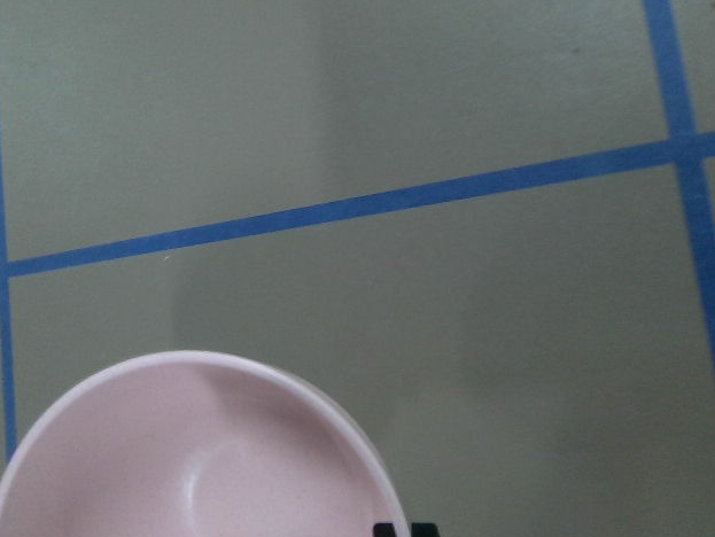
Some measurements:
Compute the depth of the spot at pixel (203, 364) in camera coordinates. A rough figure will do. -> 7 in.
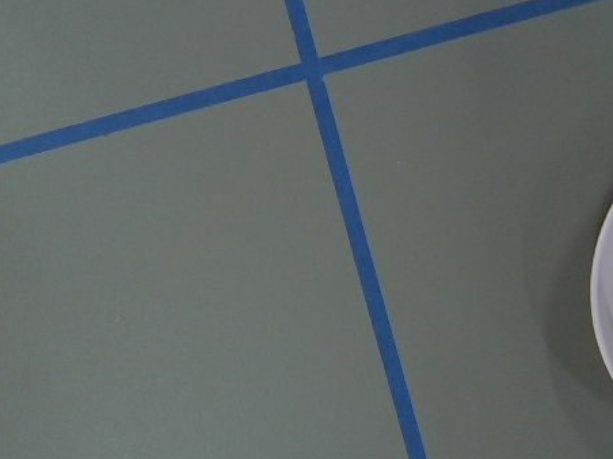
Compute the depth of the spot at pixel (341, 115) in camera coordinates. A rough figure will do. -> 14 in.
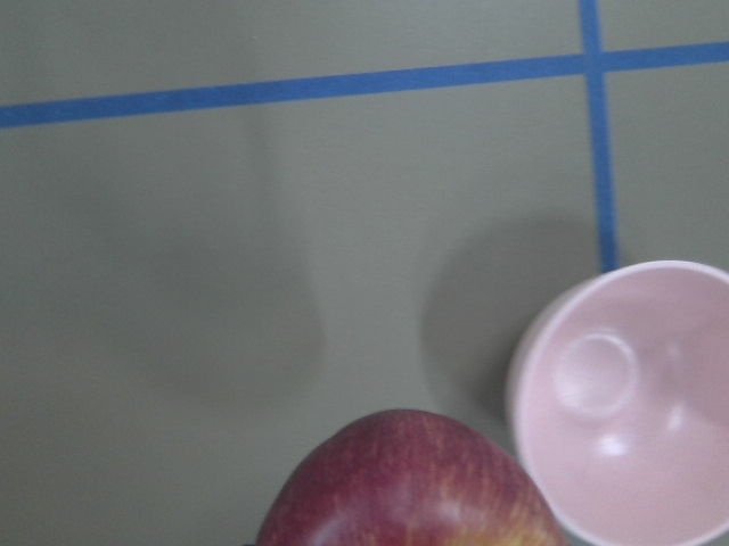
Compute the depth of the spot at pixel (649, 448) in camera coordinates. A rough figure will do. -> 10 in.
